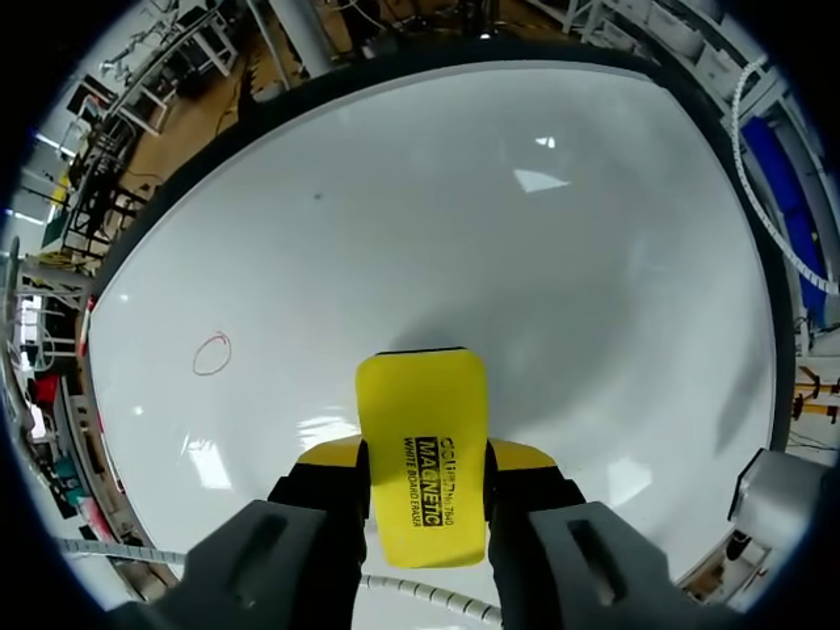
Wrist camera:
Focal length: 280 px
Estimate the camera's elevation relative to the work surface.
around 13.7 cm
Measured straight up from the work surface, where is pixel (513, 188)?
around 0.0 cm
